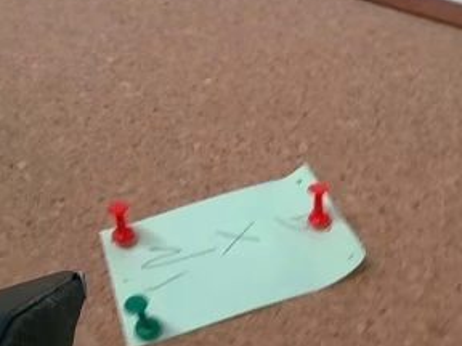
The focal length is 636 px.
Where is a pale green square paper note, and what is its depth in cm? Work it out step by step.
Location: (231, 252)
Edge pixels: (115, 291), (342, 218)
Apparent size = sqrt((342 - 115)^2 + (291 - 218)^2) = 238 px
True size: about 7.7 cm
Depth = focal length * true size / apparent size = 636 * 7.7 / 238 = 20.6 cm
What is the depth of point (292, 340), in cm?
18.0
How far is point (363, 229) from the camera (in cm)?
20.7
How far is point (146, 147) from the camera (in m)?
0.24
